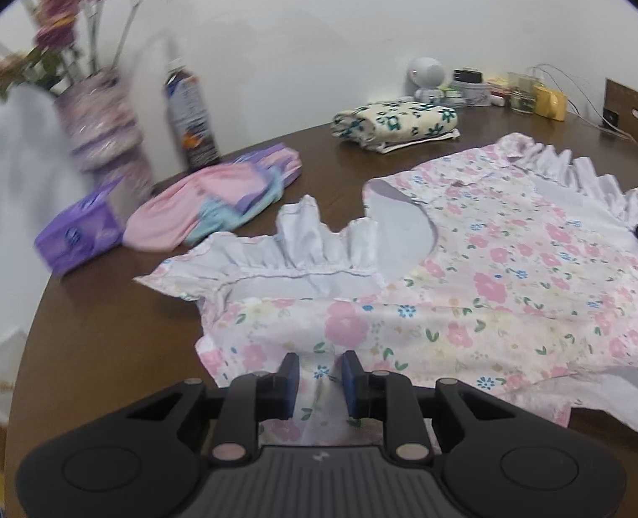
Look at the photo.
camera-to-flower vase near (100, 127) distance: 35.4cm
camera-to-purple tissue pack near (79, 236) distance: 31.2cm
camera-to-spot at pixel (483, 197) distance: 28.5cm
